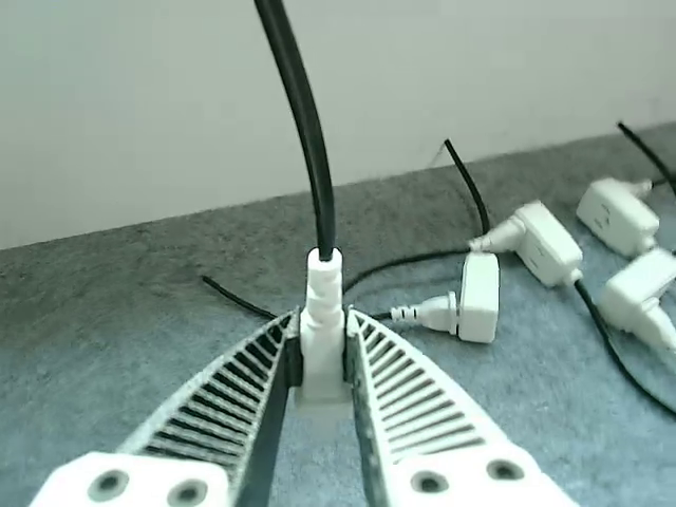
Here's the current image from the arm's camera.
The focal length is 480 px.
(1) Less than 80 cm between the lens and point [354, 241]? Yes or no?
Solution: yes
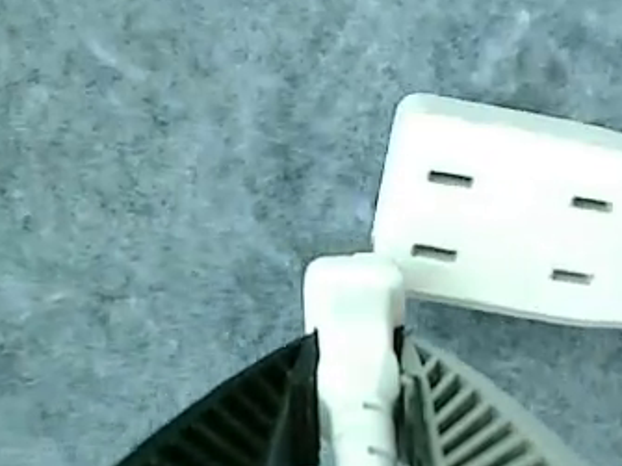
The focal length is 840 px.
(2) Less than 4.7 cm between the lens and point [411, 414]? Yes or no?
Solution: no
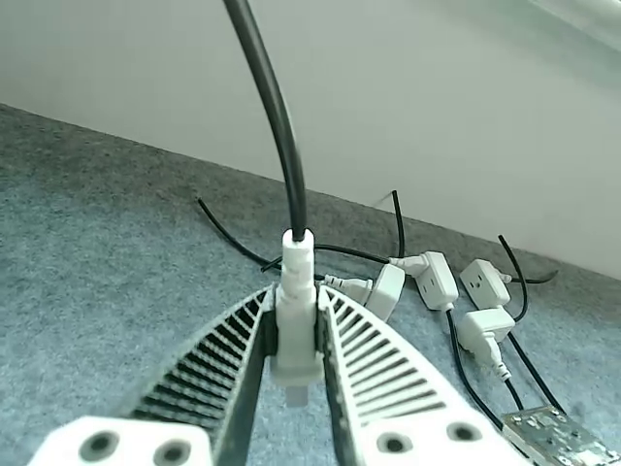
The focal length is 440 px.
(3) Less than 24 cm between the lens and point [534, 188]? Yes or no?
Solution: no
